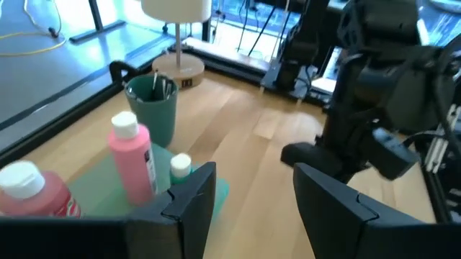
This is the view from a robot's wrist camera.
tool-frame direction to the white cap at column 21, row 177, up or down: Down
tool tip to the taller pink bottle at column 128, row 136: 8.3 inches
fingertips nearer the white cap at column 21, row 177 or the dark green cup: The white cap
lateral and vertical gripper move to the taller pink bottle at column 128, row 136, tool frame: Left by 5.2 inches; down by 1.7 inches
